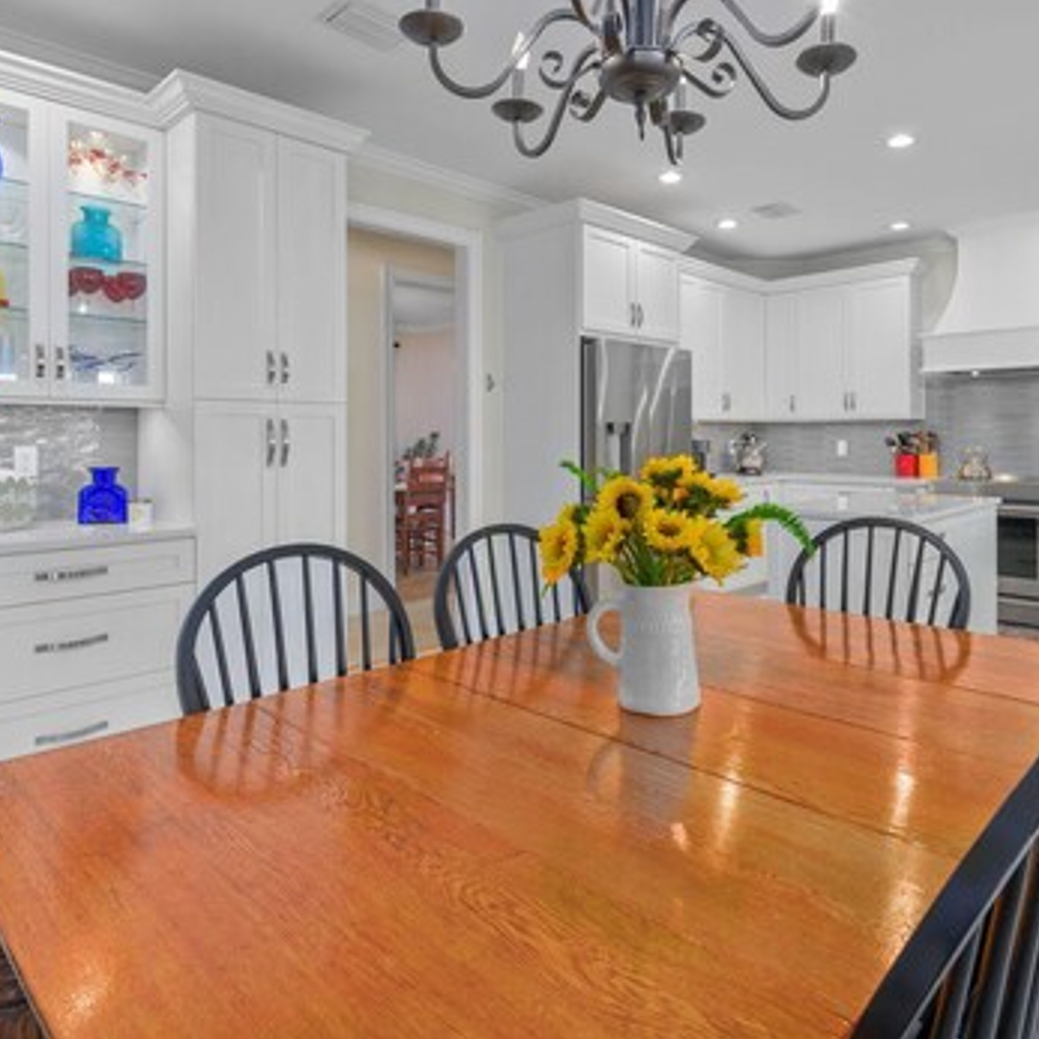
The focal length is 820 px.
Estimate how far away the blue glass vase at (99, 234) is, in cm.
288.5
